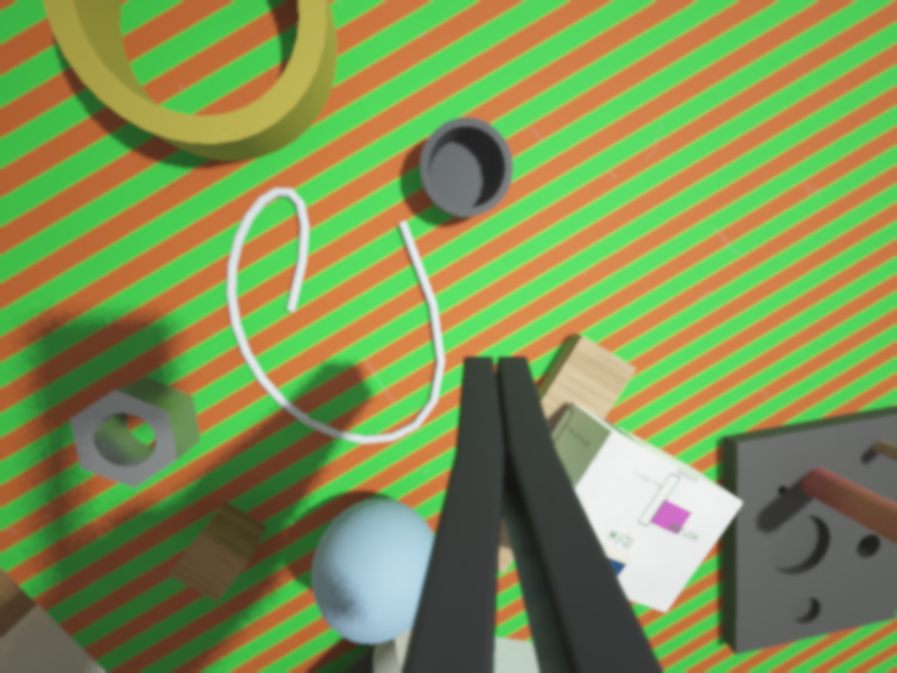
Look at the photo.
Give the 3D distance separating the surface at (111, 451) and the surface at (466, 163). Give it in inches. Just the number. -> 8
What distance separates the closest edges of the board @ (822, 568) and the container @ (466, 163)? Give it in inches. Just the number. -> 7
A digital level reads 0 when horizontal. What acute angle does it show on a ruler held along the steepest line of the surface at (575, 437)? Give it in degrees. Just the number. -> 81
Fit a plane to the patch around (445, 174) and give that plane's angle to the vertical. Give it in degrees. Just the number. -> 90
